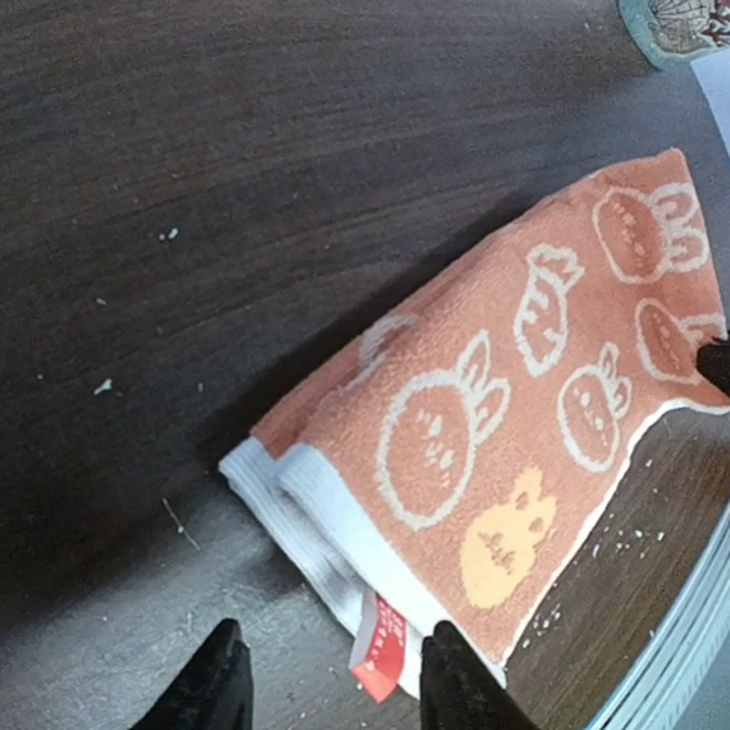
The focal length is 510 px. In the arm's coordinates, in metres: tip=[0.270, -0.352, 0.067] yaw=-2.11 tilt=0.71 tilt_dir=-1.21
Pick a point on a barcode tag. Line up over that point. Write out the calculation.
Barcode tag: pixel (376, 662)
Spot straight below the gripper: (244, 575)
Error right in the picture ~ 0.023 m
Error up in the picture ~ -0.017 m
Picture right, in the arm's axes = (cos(yaw), sin(yaw)) = (cos(-2.11), sin(-2.11)) = (-0.513, -0.858)
Picture up, in the arm's axes = (-sin(yaw), cos(yaw)) = (0.858, -0.513)
Move = error right * picture right + error up * picture up = 0.023 * (-0.513, -0.858) + (-0.017) * (0.858, -0.513) = (-0.026, -0.011) m
Goal = tip + move = (0.270, -0.352) + (-0.026, -0.011) = (0.244, -0.363) m
Length of the move = sqrt((-0.026)**2 + (-0.011)**2) = 0.028 m
Already lined up (within 0.02 m)? 0.028 >= 0.02, so no
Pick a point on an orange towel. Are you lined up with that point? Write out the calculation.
Orange towel: pixel (447, 460)
Spot straight below the gripper: (244, 575)
Error right in the picture ~ 0.061 m
Error up in the picture ~ 0.036 m
Picture right, in the arm's axes = (cos(yaw), sin(yaw)) = (cos(-2.11), sin(-2.11)) = (-0.513, -0.858)
Picture up, in the arm's axes = (-sin(yaw), cos(yaw)) = (0.858, -0.513)
Move = error right * picture right + error up * picture up = 0.061 * (-0.513, -0.858) + 0.036 * (0.858, -0.513) = (0.000, -0.071) m
Goal = tip + move = (0.270, -0.352) + (0.000, -0.071) = (0.270, -0.423) m
Length of the move = sqrt(0.000**2 + (-0.071)**2) = 0.071 m
Lined up (within 0.02 m)? 0.071 >= 0.02, so no
